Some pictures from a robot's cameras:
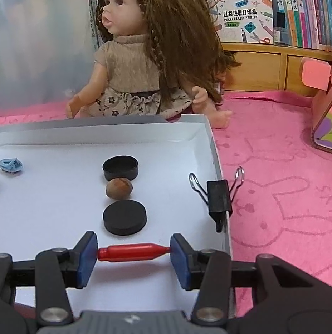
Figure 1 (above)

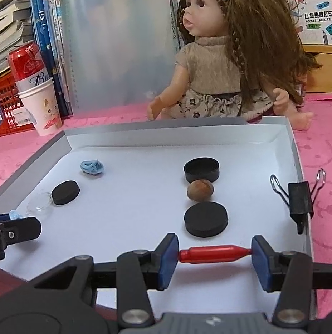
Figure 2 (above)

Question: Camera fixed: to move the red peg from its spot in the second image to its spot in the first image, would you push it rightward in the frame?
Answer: no

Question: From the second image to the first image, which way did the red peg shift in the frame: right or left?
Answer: left

